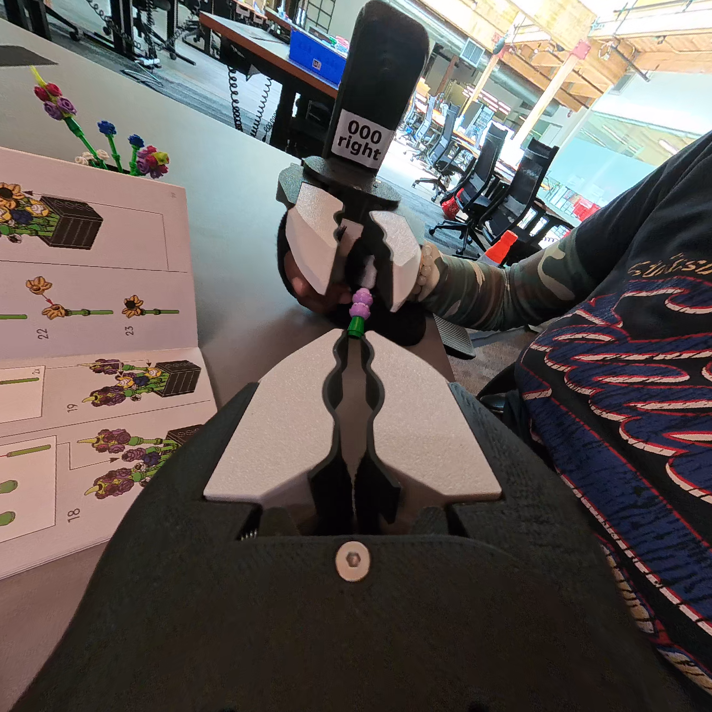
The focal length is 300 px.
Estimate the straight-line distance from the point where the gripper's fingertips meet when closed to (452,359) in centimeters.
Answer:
163.7

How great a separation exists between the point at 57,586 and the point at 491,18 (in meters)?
7.74

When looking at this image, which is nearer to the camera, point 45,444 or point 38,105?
point 45,444

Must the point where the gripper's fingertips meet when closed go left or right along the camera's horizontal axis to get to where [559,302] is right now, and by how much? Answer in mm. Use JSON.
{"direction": "right", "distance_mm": 227}

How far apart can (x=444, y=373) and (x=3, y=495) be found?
29.5 cm

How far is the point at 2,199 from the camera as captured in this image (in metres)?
0.14

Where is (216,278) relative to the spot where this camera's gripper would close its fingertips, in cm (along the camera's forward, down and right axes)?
(11.6, -5.8, -12.1)

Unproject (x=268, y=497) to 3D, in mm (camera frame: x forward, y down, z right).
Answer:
(63, 30, -19)

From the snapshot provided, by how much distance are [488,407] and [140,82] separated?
12.759 feet

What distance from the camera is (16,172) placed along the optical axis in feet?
0.47

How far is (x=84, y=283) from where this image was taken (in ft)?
0.53

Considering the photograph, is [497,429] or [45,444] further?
[45,444]

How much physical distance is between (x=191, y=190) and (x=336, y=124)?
8.99 inches

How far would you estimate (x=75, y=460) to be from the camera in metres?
0.13

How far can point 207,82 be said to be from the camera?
3515 mm

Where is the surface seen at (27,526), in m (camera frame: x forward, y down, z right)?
(0.116, 0.066, -0.127)

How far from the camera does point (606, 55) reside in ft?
15.14

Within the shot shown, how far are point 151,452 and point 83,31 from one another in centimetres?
458.0

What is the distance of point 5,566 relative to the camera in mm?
107

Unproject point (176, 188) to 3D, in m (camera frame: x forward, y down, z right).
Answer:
(0.184, -0.103, -0.110)

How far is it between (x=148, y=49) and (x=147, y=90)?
3905 mm

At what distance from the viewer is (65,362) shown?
0.16 meters

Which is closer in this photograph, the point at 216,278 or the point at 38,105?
the point at 216,278

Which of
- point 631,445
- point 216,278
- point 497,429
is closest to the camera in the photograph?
point 497,429

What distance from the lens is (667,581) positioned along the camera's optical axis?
140 millimetres

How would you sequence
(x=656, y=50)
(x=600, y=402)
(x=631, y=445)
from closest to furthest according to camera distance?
(x=631, y=445), (x=600, y=402), (x=656, y=50)

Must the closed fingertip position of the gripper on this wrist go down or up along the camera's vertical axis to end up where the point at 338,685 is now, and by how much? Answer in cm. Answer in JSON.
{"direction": "down", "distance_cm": 5.1}
